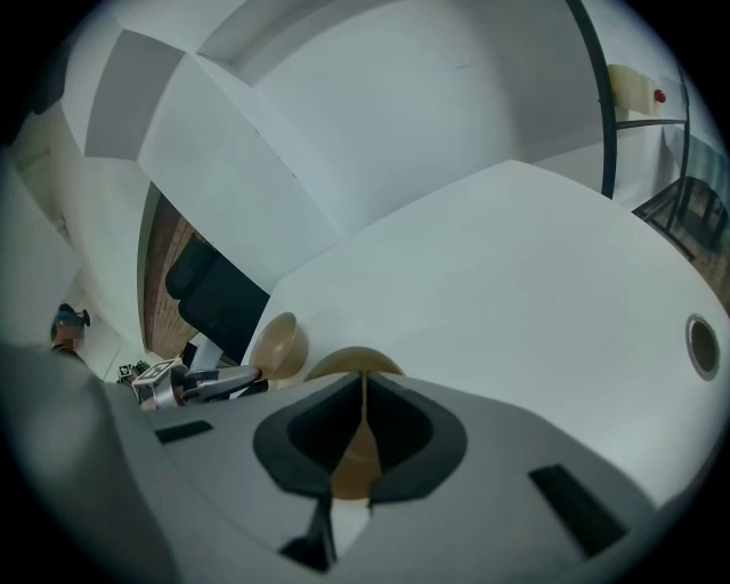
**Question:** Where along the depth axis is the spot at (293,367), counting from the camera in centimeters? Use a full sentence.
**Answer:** Relative to the camera, the spot at (293,367) sits at a depth of 23.8 cm.

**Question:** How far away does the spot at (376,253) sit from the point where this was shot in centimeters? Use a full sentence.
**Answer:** Seen from the camera, the spot at (376,253) lies at a depth of 33.7 cm.

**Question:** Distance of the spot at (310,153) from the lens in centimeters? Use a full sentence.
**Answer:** The camera sees the spot at (310,153) at a depth of 43.2 cm.

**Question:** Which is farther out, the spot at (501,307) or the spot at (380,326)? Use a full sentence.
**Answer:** Seen from the camera, of the spot at (501,307) and the spot at (380,326) the further one is the spot at (380,326).

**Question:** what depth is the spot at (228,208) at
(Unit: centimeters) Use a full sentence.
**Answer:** From the look of it, the spot at (228,208) is 39.0 cm from the camera.

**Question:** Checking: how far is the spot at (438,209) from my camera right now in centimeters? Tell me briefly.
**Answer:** The spot at (438,209) is at a depth of 32.2 cm.

